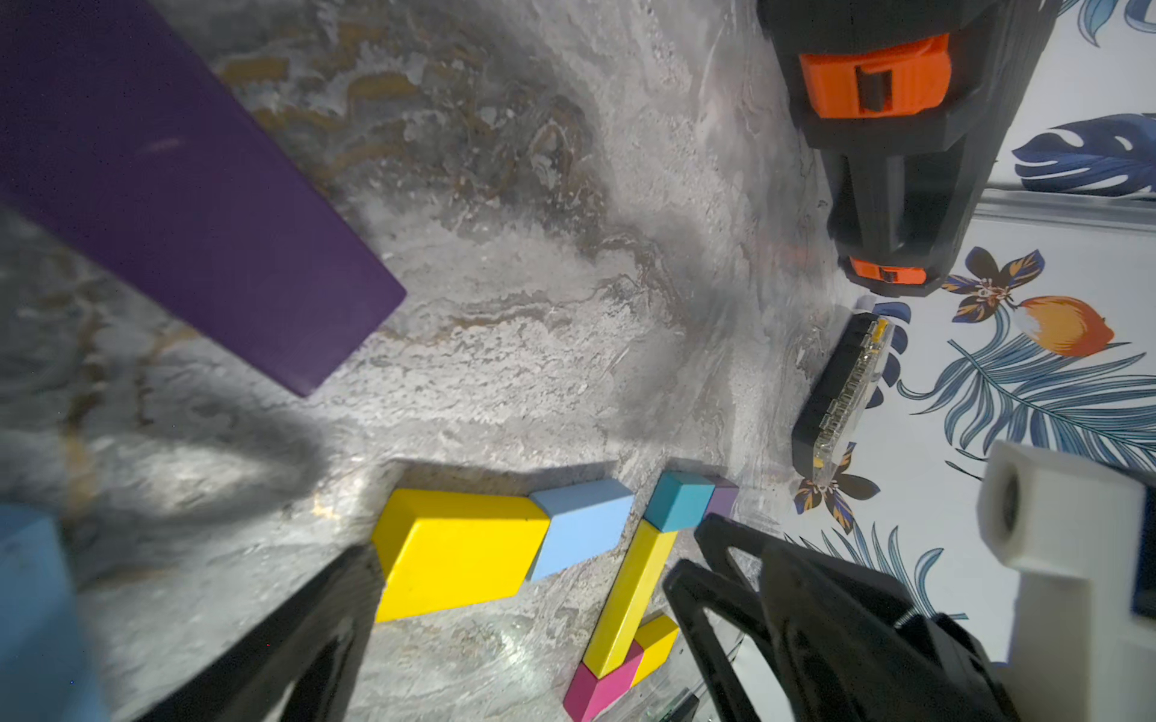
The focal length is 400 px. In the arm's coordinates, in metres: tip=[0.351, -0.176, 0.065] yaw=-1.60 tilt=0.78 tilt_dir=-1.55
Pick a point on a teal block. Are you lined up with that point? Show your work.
Teal block: pixel (680, 500)
Going straight down, the gripper lands at: (451, 457)
Offset right in the picture ≈ 0.130 m
Offset up in the picture ≈ -0.096 m
Picture right, in the arm's axes = (cos(yaw), sin(yaw)) = (cos(-1.60), sin(-1.60)) = (-0.029, -1.000)
Picture up, in the arm's axes = (-sin(yaw), cos(yaw)) = (1.000, -0.029)
Move = offset right * picture right + offset up * picture up = 0.130 * (-0.029, -1.000) + (-0.096) * (1.000, -0.029) = (-0.100, -0.127) m
New position = tip + move = (0.351, -0.176) + (-0.100, -0.127) = (0.251, -0.303) m
Length of the move = sqrt((-0.100)^2 + (-0.127)^2) = 0.162 m
Lined up (within 0.02 m)? 0.162 >= 0.02, so no
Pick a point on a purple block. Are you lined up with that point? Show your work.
Purple block: pixel (142, 166)
Going straight down, the gripper lands at: (451, 457)
Offset right in the picture ≈ -0.045 m
Offset up in the picture ≈ 0.084 m
Picture right, in the arm's axes = (cos(yaw), sin(yaw)) = (cos(-1.60), sin(-1.60)) = (-0.029, -1.000)
Picture up, in the arm's axes = (-sin(yaw), cos(yaw)) = (1.000, -0.029)
Move = offset right * picture right + offset up * picture up = -0.045 * (-0.029, -1.000) + 0.084 * (1.000, -0.029) = (0.085, 0.043) m
New position = tip + move = (0.351, -0.176) + (0.085, 0.043) = (0.436, -0.133) m
Length of the move = sqrt(0.085^2 + 0.043^2) = 0.095 m
Lined up (within 0.02 m)? 0.095 >= 0.02, so no
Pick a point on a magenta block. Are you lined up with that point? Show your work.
Magenta block: pixel (592, 693)
Going straight down, the gripper lands at: (451, 457)
Offset right in the picture ≈ 0.059 m
Offset up in the picture ≈ -0.190 m
Picture right, in the arm's axes = (cos(yaw), sin(yaw)) = (cos(-1.60), sin(-1.60)) = (-0.029, -1.000)
Picture up, in the arm's axes = (-sin(yaw), cos(yaw)) = (1.000, -0.029)
Move = offset right * picture right + offset up * picture up = 0.059 * (-0.029, -1.000) + (-0.190) * (1.000, -0.029) = (-0.192, -0.053) m
New position = tip + move = (0.351, -0.176) + (-0.192, -0.053) = (0.159, -0.229) m
Length of the move = sqrt((-0.192)^2 + (-0.053)^2) = 0.199 m
Lined up (within 0.02 m)? 0.199 >= 0.02, so no
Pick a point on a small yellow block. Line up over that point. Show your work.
Small yellow block: pixel (656, 635)
Going straight down, the gripper lands at: (451, 457)
Offset right in the picture ≈ 0.133 m
Offset up in the picture ≈ -0.228 m
Picture right, in the arm's axes = (cos(yaw), sin(yaw)) = (cos(-1.60), sin(-1.60)) = (-0.029, -1.000)
Picture up, in the arm's axes = (-sin(yaw), cos(yaw)) = (1.000, -0.029)
Move = offset right * picture right + offset up * picture up = 0.133 * (-0.029, -1.000) + (-0.228) * (1.000, -0.029) = (-0.232, -0.126) m
New position = tip + move = (0.351, -0.176) + (-0.232, -0.126) = (0.119, -0.302) m
Length of the move = sqrt((-0.232)^2 + (-0.126)^2) = 0.264 m
Lined up already (within 0.02 m)? 0.264 >= 0.02, so no
